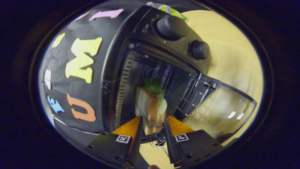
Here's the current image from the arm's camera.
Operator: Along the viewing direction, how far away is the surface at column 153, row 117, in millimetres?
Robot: That's 113 mm.
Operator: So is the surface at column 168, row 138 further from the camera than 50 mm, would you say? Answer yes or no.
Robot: Yes.
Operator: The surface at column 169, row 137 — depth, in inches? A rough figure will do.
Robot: Close to 3 in.
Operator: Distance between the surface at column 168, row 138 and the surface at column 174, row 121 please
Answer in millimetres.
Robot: Around 43 mm, point to point.
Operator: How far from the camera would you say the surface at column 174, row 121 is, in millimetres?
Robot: Maybe 108 mm.
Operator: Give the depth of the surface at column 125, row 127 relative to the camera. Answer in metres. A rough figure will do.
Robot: Around 0.09 m.
